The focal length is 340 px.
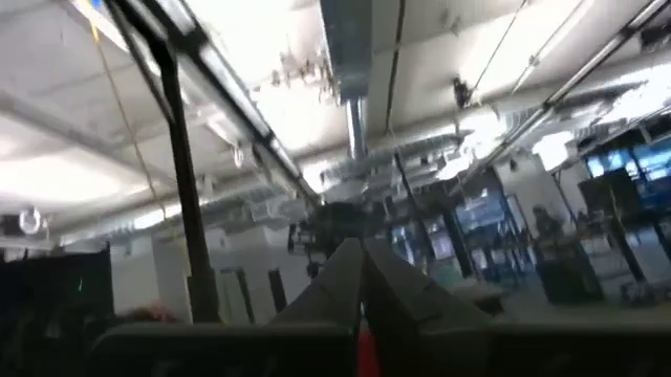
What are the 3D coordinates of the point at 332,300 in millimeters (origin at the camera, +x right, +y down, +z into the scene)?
(0, 21, 65)

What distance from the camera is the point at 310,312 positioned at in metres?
0.060

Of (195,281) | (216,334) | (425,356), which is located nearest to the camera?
(216,334)

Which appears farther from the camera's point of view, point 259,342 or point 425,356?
point 425,356

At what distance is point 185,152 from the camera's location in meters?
0.812

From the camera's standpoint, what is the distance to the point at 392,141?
4.185m

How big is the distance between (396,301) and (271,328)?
0.135 ft

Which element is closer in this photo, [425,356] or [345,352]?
[345,352]

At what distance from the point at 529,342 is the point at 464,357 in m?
0.012

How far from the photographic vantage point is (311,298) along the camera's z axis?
65 millimetres

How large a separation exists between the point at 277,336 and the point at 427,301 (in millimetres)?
39

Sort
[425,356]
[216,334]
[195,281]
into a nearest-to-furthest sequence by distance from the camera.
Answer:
[216,334], [425,356], [195,281]

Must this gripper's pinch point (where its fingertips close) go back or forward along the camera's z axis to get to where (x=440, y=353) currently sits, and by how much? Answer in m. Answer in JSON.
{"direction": "back", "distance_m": 0.058}

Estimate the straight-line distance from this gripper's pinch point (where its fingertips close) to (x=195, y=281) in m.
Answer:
0.756

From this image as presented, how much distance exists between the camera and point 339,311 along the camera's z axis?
0.199 feet

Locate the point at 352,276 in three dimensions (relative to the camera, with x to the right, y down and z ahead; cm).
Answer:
(0.4, 2.0, 7.5)

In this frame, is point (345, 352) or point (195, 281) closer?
point (345, 352)

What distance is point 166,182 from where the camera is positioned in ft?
12.672

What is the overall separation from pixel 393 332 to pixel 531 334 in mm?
43

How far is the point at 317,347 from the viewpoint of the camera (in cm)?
3.4

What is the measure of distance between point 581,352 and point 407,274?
4.3 cm

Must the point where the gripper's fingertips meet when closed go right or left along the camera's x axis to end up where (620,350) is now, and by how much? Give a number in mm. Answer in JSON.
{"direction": "right", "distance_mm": 19}

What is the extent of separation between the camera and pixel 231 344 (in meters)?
0.034

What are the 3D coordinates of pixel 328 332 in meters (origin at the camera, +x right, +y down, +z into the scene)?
(0.000, 0.015, 0.034)

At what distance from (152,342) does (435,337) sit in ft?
0.133

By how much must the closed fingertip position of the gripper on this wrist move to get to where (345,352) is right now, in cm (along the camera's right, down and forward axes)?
(-0.9, -0.2, -7.5)

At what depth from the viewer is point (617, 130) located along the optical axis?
4.465m
